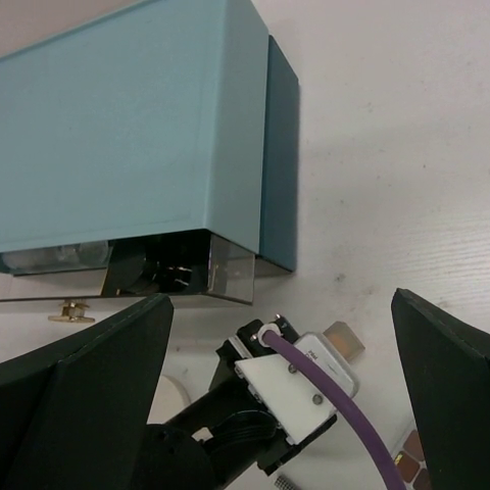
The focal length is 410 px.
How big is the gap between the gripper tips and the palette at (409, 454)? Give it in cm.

25.7 centimeters

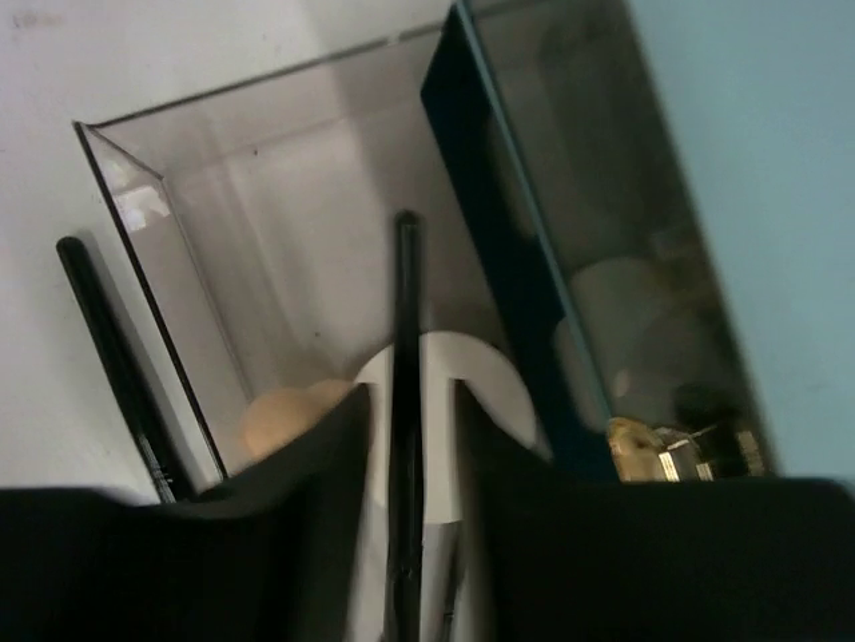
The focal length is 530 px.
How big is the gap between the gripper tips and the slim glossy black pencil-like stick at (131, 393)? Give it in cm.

15.1 centimeters

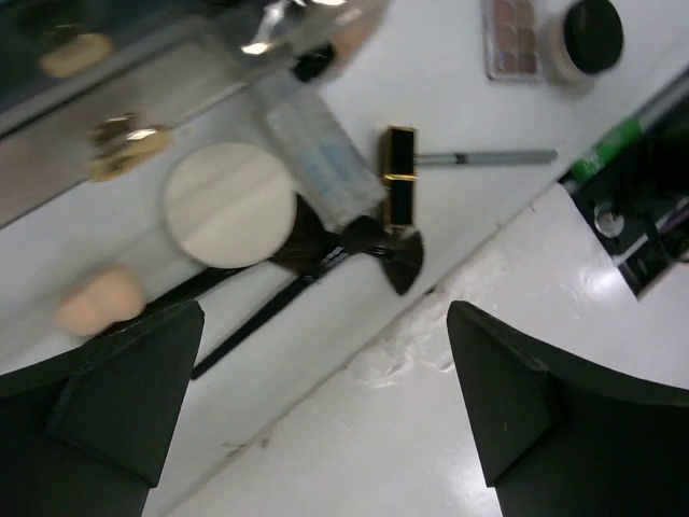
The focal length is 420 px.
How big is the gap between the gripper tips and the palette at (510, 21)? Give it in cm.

32.7 centimeters

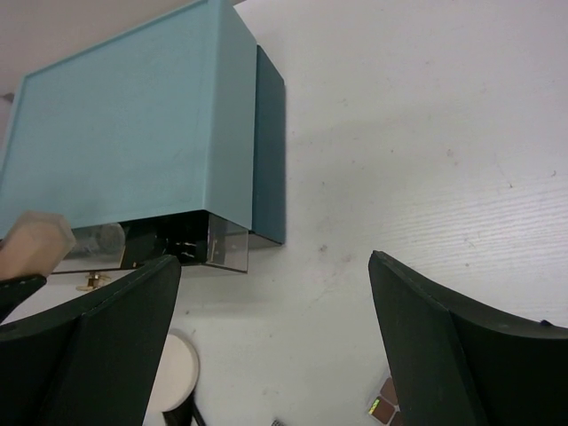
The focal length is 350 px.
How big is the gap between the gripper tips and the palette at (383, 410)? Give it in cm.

26.6 centimeters

